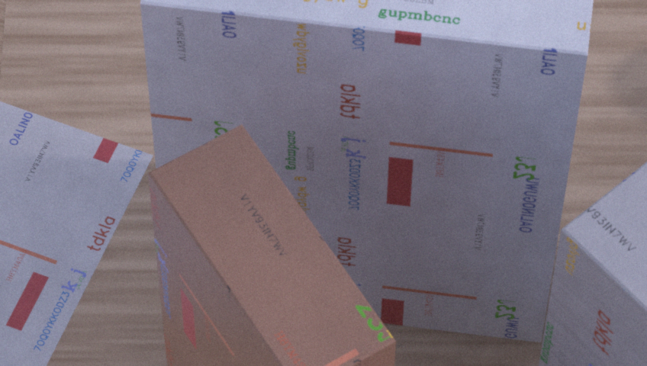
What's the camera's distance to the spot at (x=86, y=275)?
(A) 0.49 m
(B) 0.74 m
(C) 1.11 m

(C) 1.11 m

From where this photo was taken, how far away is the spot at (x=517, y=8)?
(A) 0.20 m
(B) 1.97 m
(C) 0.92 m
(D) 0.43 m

(C) 0.92 m

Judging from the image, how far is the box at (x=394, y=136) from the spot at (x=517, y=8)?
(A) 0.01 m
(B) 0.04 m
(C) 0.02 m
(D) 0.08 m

(D) 0.08 m

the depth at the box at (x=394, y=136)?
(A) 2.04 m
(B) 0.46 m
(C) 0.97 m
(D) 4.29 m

(C) 0.97 m

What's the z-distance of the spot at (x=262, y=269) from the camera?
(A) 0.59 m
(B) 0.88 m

(B) 0.88 m

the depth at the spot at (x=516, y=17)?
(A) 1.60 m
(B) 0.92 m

(B) 0.92 m

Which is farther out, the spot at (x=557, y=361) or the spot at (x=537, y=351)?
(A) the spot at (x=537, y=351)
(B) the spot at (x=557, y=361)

(A) the spot at (x=537, y=351)

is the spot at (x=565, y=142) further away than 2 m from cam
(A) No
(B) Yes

(A) No

